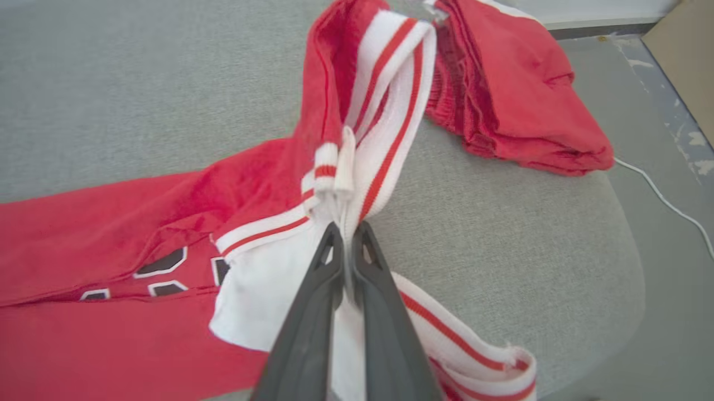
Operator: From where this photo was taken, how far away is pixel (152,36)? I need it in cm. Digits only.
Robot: 24.1
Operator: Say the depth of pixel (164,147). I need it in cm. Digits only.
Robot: 21.1
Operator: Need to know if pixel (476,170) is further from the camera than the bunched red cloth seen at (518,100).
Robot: yes
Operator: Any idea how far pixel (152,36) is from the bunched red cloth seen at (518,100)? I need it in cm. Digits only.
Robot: 31.5
